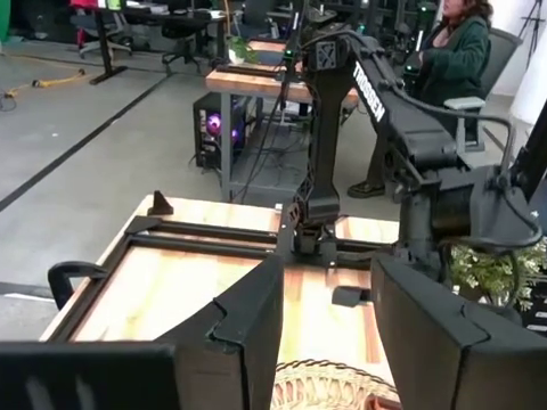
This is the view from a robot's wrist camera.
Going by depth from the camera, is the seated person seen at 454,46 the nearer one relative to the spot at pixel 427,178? No.
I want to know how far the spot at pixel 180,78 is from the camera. Depth: 476.3 centimeters.
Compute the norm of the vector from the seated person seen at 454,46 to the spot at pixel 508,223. About 225.7 centimeters.
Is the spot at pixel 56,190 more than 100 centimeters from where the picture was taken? Yes.
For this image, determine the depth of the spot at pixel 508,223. Around 31.3 centimeters.
